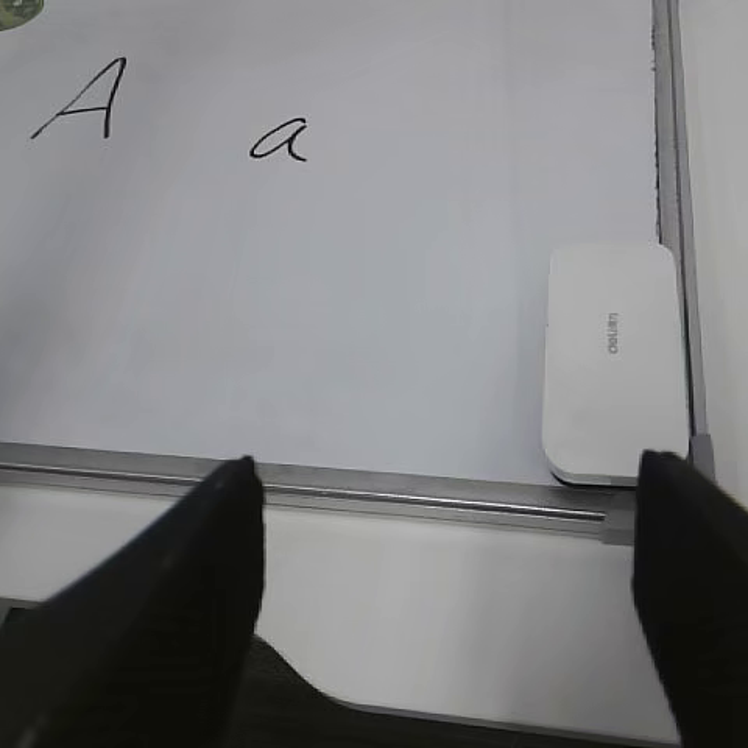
| the eraser from gripper fingertips (inches) | 9 |
